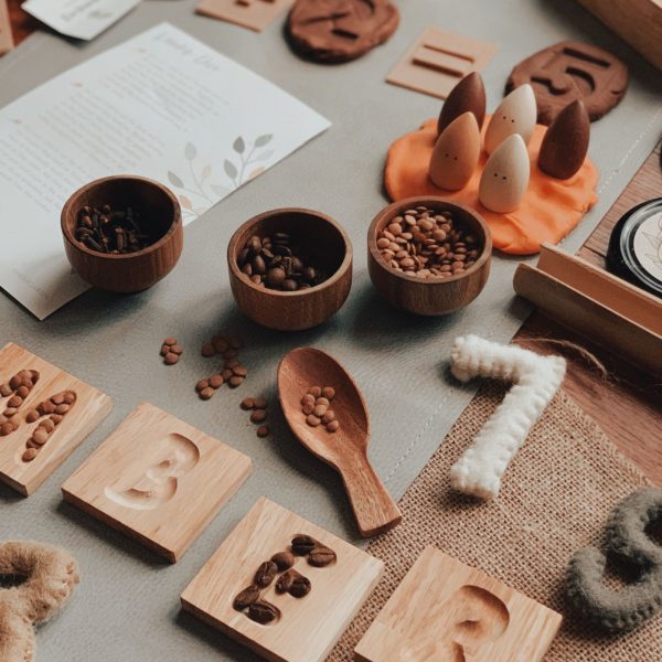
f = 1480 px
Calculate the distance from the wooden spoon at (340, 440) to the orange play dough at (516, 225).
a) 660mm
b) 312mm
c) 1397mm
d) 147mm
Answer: d
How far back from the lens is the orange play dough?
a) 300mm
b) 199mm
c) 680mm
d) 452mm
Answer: c
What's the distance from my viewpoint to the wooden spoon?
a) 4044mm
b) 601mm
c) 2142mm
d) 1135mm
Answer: b
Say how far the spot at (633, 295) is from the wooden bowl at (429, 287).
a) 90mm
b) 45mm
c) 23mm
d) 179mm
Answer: a
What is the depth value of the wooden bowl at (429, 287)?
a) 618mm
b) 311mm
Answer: a
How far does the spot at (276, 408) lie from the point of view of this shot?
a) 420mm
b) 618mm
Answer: b
